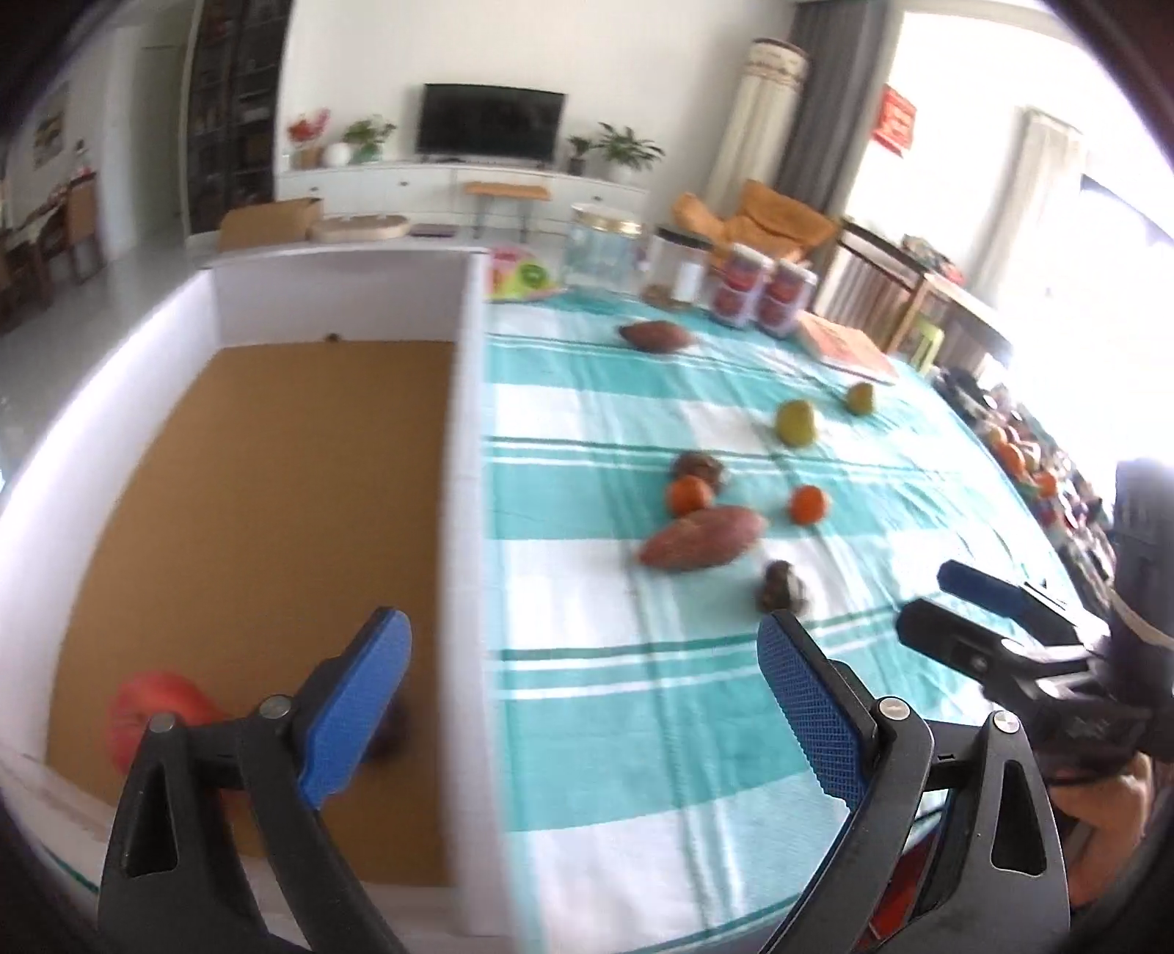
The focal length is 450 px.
Does the sweet potato @ (706, 538) measure less than 6 cm from side to side? Write 1 for yes and 0 for no.
Answer:
1
Let me know the depth of the orange book. In cm, please. Number only.
Answer:
63.6
